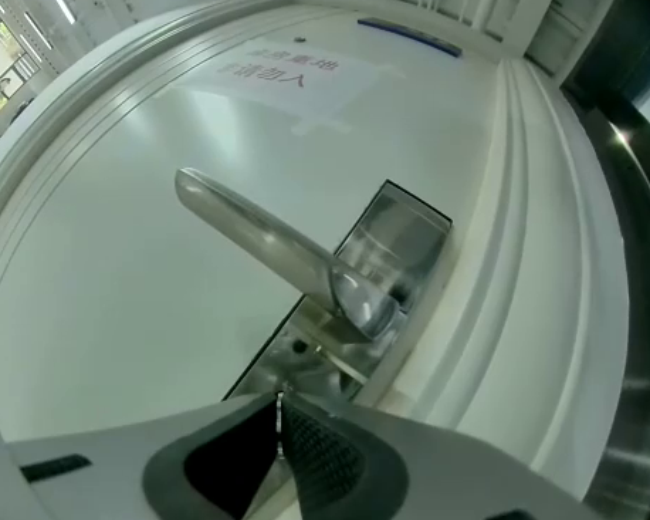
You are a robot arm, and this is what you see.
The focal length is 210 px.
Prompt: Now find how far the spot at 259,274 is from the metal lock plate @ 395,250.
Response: 0.102 m

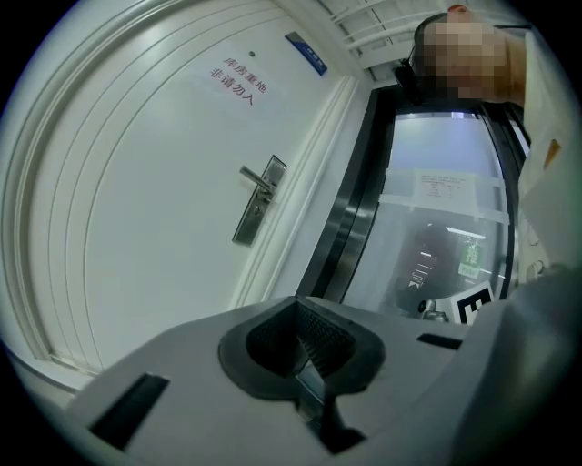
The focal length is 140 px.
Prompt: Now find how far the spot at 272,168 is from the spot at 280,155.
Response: 0.068 m

